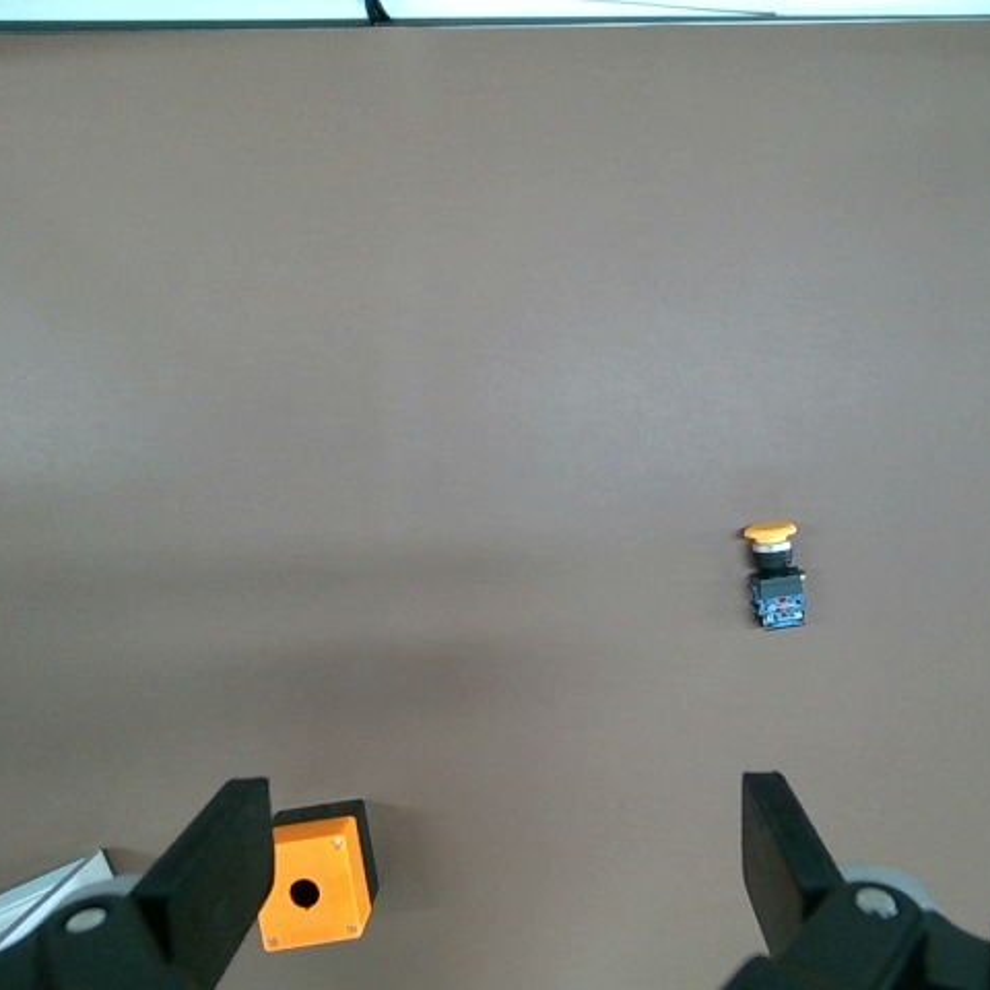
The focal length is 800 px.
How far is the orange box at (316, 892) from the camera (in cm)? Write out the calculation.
Physical span ≈ 9.8 cm
Edges: (303, 808), (324, 942)
Apparent span = √((324 - 303)² + (942 - 808)²) = 136 px
Distance from the camera = focal length · physical span / apparent span = 800 · 9.8 / 136 = 57.6 cm
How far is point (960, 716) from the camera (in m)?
0.635
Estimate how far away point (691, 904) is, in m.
0.639
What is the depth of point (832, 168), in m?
0.612
